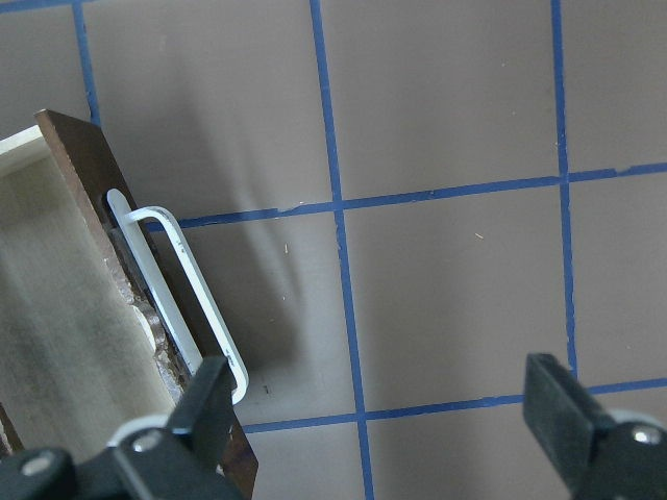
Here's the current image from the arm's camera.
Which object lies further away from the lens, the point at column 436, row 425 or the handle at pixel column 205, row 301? the point at column 436, row 425
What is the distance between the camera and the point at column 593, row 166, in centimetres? approximately 50.0 centimetres
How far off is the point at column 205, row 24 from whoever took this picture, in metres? approximately 0.480 metres
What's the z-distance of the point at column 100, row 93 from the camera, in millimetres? approximately 489 millimetres
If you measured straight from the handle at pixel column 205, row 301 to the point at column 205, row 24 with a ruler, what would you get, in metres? approximately 0.287 metres
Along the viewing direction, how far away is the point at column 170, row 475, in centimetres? approximately 8.9 centimetres
